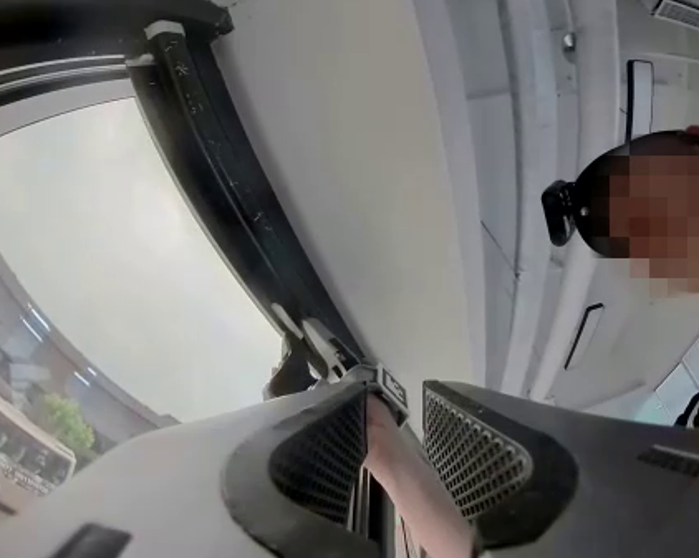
The depth at pixel x=489, y=442 is 6.4 cm.
Pixel x=524, y=375 lies at roughly 103.9 cm from the camera.
From where the picture was taken, pixel x=512, y=118 is about 41.1 cm away.
